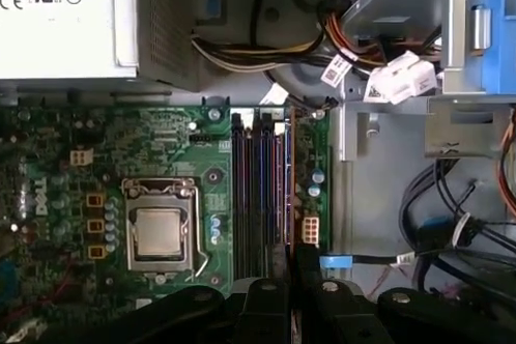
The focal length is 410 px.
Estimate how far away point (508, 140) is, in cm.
24.2
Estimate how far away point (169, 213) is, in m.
0.284
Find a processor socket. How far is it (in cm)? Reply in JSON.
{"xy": [162, 205], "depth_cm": 28.4}
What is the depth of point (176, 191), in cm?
28.5
